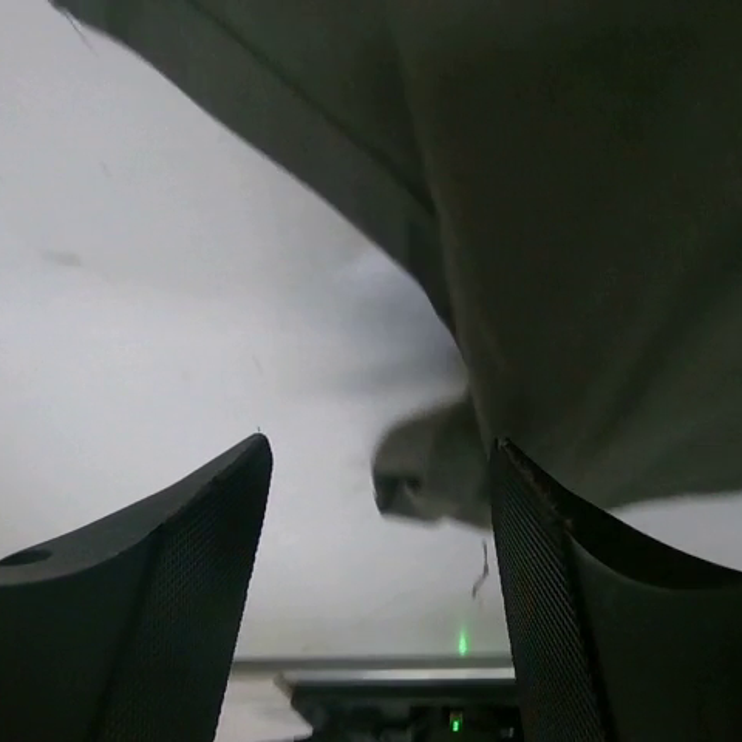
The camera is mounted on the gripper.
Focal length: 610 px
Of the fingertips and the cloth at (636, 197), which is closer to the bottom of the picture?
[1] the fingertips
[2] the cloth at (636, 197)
[1]
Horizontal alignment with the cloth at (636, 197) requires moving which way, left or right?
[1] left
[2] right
[2]
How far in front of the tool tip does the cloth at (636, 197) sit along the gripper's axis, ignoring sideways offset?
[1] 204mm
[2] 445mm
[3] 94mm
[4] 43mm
[4]
